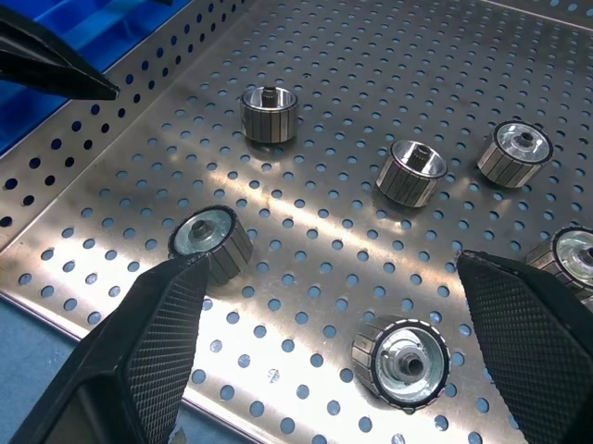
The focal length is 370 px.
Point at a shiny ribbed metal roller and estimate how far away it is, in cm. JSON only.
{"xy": [269, 106], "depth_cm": 24.7}
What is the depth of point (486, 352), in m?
0.088
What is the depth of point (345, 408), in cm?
17.7
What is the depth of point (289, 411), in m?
0.175
